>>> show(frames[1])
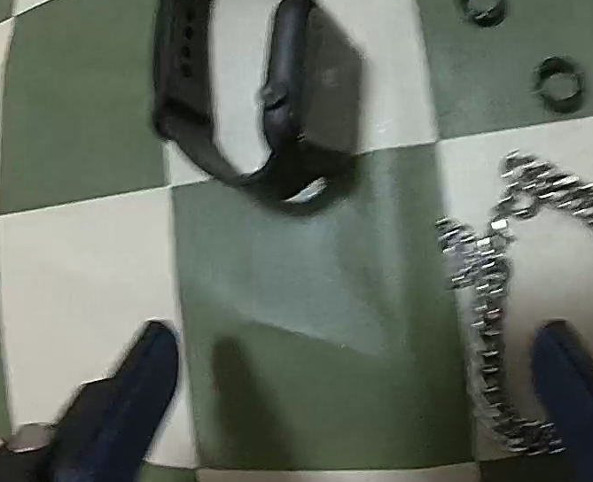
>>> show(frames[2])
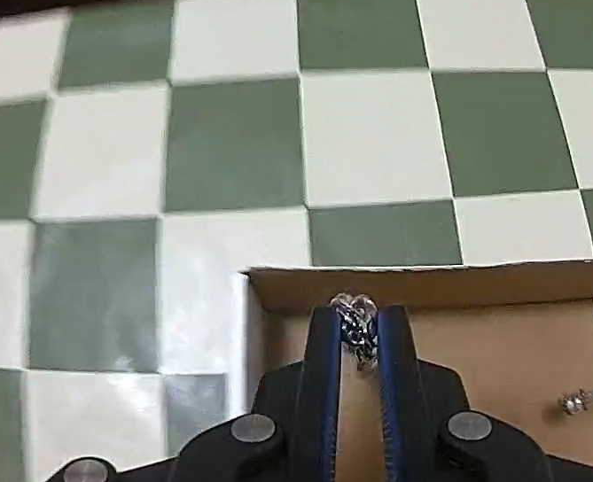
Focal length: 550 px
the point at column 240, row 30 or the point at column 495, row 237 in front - The point at column 495, row 237
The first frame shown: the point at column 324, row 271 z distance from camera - 13 cm
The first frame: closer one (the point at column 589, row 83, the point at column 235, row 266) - The point at column 589, row 83
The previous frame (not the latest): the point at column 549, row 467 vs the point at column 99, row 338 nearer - The point at column 549, row 467
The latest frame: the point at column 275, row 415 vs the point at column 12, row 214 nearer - The point at column 275, row 415
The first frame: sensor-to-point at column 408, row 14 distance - 13 cm
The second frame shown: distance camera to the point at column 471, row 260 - 26 cm
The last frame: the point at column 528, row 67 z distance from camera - 29 cm
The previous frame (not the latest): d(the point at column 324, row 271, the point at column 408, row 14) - 7 cm
